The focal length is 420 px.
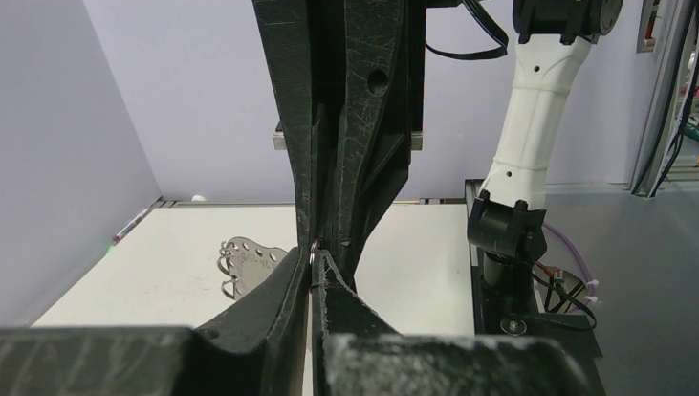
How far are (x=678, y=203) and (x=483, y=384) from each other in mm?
880

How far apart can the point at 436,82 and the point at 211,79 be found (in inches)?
17.93

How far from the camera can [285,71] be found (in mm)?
167

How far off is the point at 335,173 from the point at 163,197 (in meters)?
0.99

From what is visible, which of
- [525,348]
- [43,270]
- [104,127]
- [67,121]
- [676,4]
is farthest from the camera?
[104,127]

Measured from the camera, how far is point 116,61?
87.6cm

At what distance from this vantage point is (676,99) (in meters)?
0.67

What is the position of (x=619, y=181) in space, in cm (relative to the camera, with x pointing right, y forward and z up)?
(49.9, 79.2, 3.1)

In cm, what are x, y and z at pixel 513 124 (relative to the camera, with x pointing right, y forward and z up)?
(18.8, 48.9, 8.4)

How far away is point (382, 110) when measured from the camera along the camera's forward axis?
0.16m

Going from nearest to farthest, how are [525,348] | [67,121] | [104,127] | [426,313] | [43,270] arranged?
[525,348]
[426,313]
[43,270]
[67,121]
[104,127]

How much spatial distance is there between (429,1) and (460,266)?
0.53 m

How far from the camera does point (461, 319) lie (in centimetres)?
56.3

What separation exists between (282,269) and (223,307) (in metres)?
0.57

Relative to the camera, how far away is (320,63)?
173mm

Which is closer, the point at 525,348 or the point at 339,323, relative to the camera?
the point at 525,348

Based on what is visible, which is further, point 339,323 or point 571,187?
point 571,187

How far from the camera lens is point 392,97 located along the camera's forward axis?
175mm

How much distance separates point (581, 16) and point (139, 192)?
0.93 meters

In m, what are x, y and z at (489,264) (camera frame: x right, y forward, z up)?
(0.185, 0.559, -0.089)

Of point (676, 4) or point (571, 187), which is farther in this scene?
point (571, 187)

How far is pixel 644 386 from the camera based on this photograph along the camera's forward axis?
451mm

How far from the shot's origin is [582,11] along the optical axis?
16.85 inches
